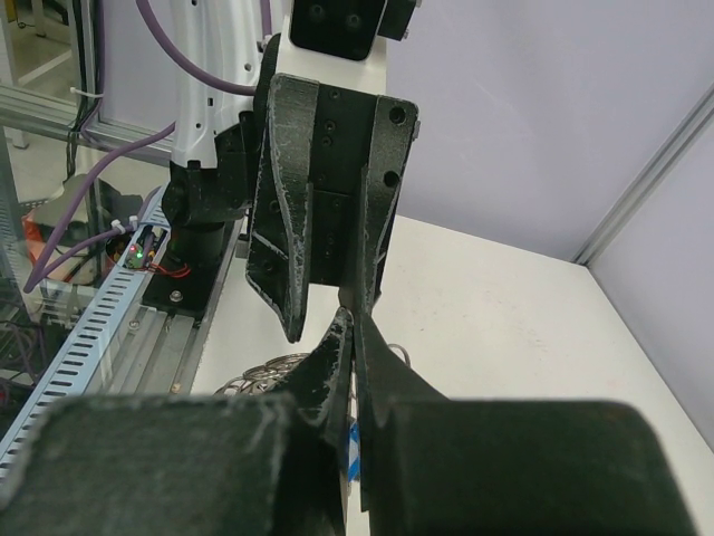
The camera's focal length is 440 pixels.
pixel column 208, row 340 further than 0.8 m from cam No.
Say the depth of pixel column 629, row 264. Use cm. Somewhere near 84.6 cm.
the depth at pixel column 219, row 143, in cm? 40.6 cm, roughly.
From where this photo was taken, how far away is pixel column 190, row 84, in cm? Depth: 42.2 cm.
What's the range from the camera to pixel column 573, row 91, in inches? About 29.3 in from the camera.
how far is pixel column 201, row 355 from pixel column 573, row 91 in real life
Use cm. About 73.1 cm, straight-line.
